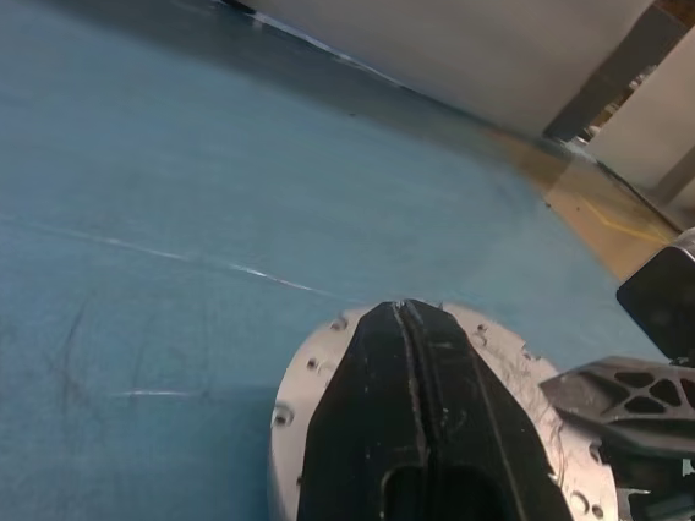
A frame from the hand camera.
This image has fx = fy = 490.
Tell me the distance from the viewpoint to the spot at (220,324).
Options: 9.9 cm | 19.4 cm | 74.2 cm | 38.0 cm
19.4 cm

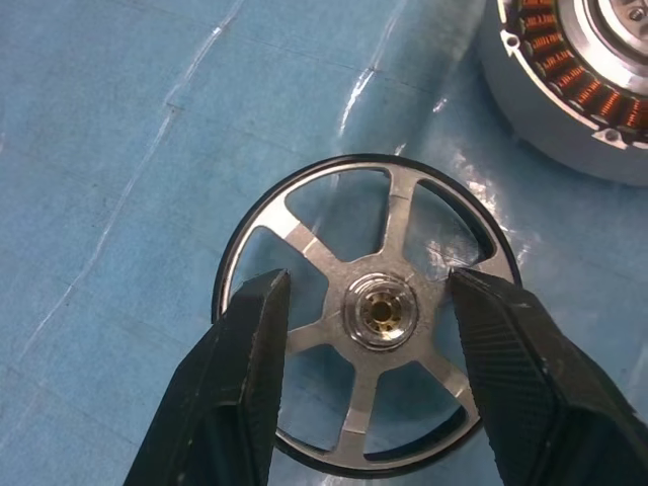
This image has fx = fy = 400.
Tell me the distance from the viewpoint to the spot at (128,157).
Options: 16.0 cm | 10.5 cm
16.0 cm

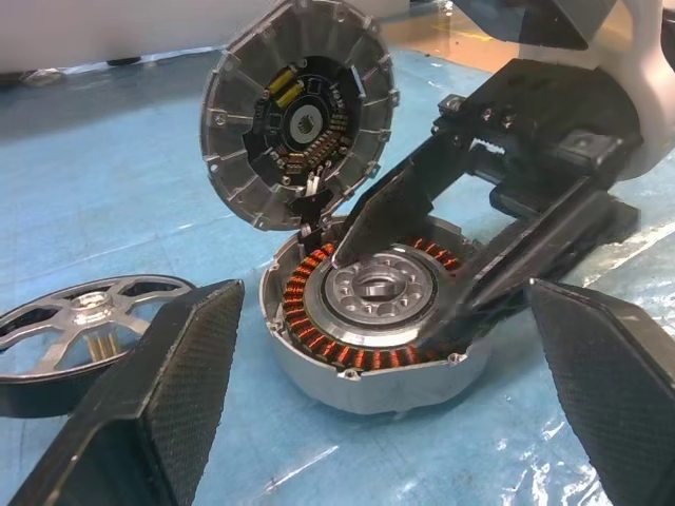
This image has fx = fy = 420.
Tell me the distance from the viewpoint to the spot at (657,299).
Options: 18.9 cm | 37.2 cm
18.9 cm

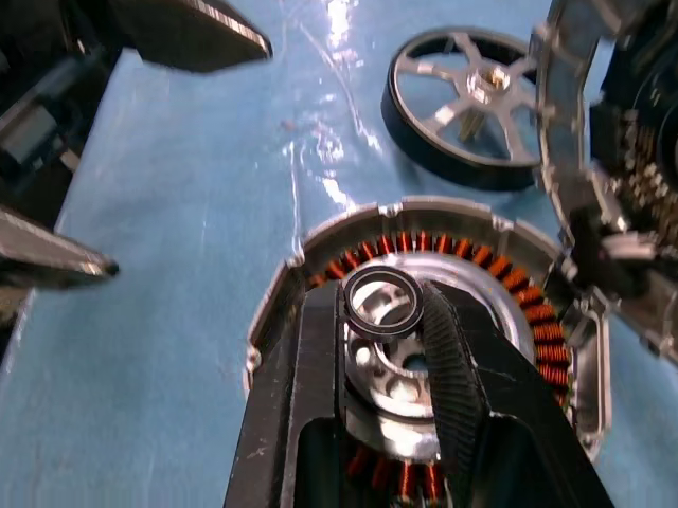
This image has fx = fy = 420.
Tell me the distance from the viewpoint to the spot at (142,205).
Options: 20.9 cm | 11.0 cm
20.9 cm

